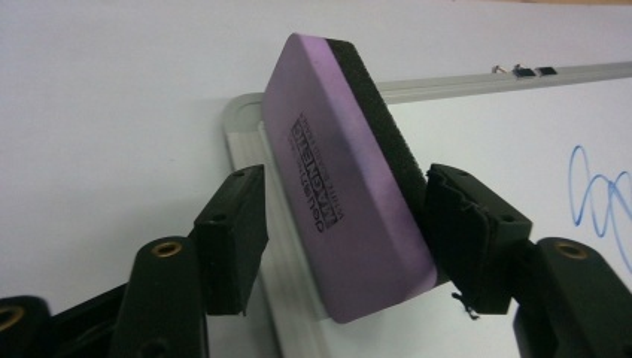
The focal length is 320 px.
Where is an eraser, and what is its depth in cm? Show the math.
Location: (343, 172)
Endpoints: (304, 36), (394, 305)
Span in the image = sqrt((394 - 304)^2 + (305 - 36)^2) = 284 px
Real span: about 10.6 cm
Distance = focal length * real span / span in the image = 320 * 10.6 / 284 = 11.9 cm
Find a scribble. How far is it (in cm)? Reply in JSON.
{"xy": [595, 194], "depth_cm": 20.0}
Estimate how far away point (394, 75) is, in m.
0.228
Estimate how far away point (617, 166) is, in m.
0.219
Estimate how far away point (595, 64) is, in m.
0.279
